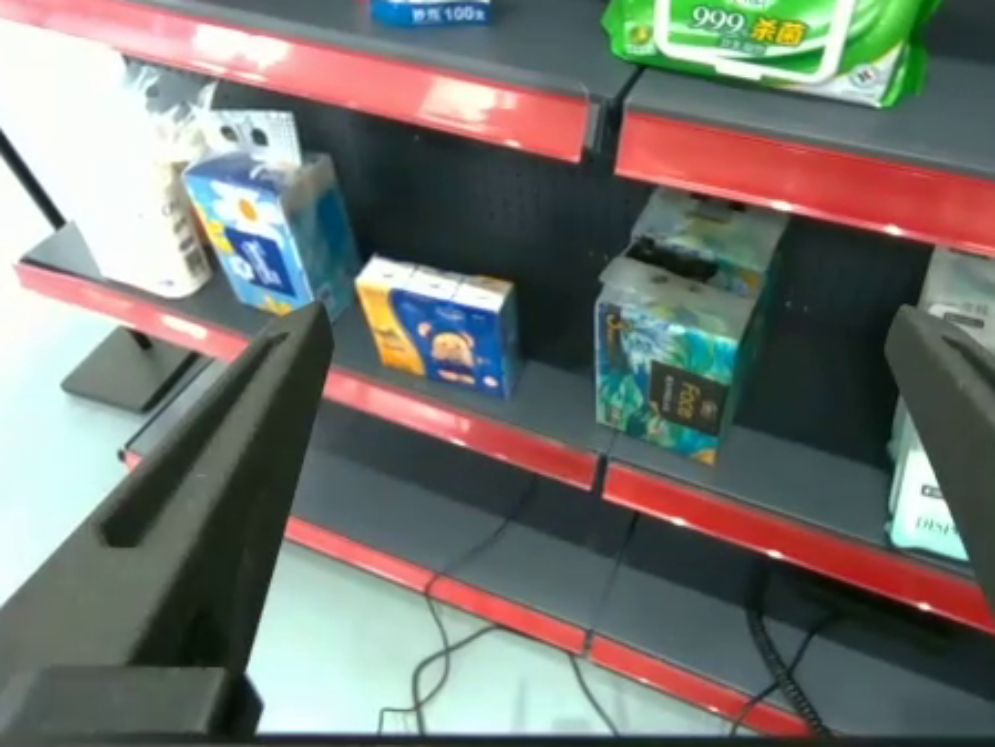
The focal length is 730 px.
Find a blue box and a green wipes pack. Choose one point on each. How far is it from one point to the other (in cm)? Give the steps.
Blue box: pixel (273, 213), depth: about 73.3 cm
Green wipes pack: pixel (790, 18), depth: about 41.9 cm
Gap in the image plane: about 42.9 cm
Depth gap = 73.3 - 41.9 = 31.4 cm
Distance = sqrt(gap in the image plane^2 + depth gap^2) = sqrt(42.9^2 + 31.4^2) = 53.2 cm
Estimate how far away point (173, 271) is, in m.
0.86
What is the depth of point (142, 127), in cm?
76.1
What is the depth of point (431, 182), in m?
0.94
